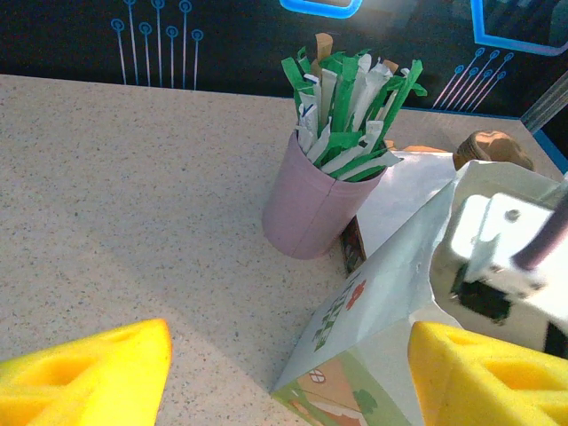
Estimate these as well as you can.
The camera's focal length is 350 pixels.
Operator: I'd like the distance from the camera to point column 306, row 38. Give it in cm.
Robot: 56.1 cm.
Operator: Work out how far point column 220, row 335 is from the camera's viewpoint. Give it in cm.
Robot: 36.4 cm.
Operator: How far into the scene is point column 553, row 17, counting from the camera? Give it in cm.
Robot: 61.8 cm.
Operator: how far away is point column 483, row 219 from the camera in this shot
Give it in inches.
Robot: 6.1 in.
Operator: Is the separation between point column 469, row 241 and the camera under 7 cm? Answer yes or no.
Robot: No.
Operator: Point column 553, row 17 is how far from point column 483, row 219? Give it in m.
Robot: 0.705 m.
